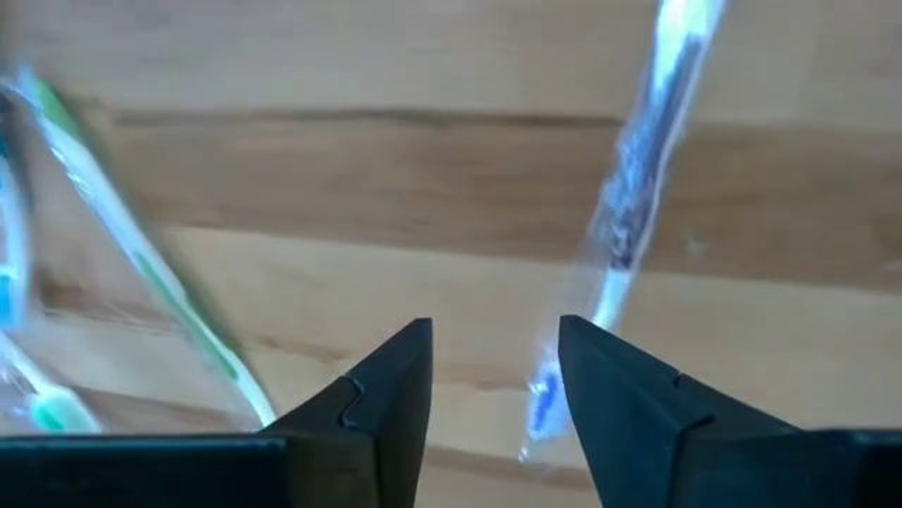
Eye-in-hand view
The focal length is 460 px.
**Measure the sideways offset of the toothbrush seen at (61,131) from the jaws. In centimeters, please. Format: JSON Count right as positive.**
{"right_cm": -15.1}

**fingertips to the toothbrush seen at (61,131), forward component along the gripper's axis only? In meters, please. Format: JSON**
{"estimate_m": 0.067}

